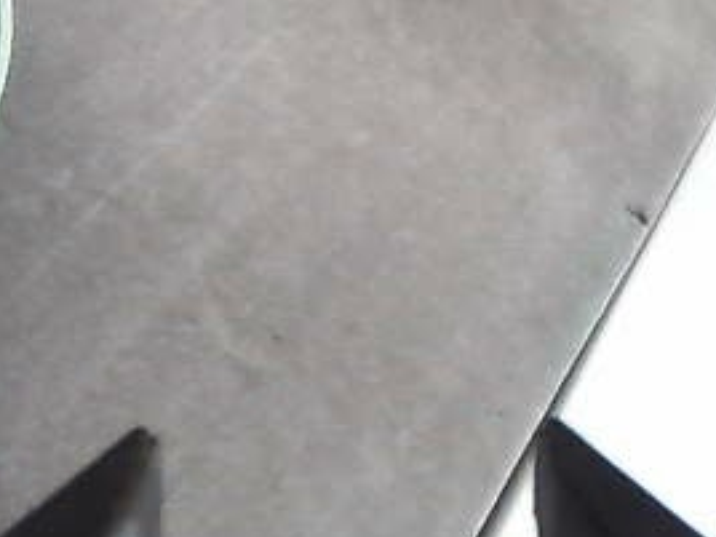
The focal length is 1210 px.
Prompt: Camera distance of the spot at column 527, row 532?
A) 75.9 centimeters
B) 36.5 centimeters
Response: B)

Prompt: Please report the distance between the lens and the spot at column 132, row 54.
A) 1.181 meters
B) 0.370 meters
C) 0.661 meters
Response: B)

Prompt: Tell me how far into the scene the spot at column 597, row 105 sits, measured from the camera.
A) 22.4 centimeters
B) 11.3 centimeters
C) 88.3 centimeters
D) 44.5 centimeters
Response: D)

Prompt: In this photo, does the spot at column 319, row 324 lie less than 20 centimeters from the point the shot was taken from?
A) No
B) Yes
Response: A)

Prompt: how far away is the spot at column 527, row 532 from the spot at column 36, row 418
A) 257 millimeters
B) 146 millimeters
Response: B)

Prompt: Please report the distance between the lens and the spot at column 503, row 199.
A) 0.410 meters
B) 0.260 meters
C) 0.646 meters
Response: A)

